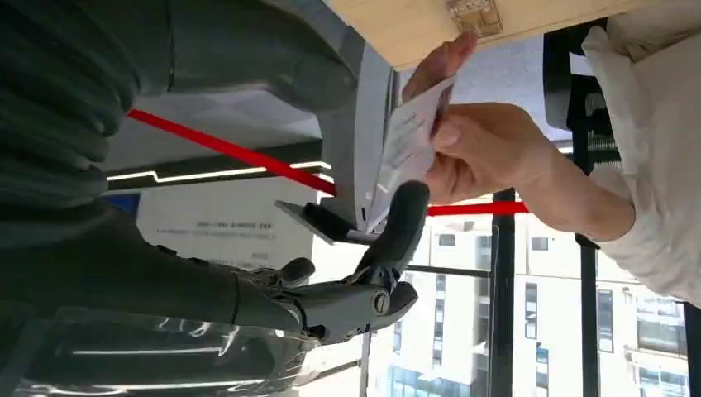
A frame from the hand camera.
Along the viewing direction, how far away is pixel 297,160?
3.6 m
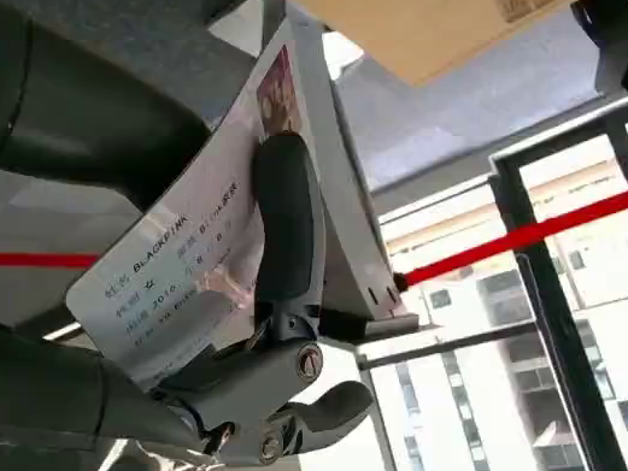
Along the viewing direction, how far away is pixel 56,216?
2.7 m
